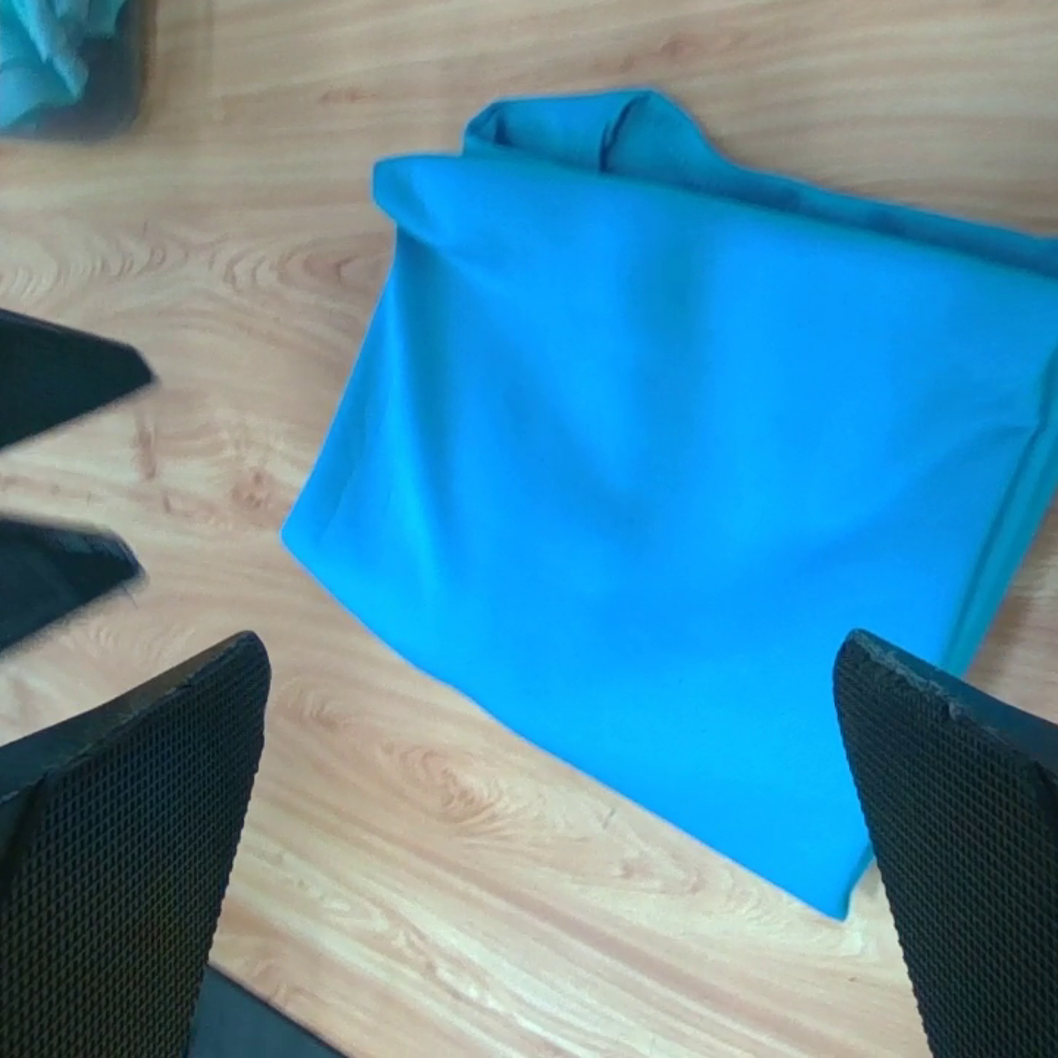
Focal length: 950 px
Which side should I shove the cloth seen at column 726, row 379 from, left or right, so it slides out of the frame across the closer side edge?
left

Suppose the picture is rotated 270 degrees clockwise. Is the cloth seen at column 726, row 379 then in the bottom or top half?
top

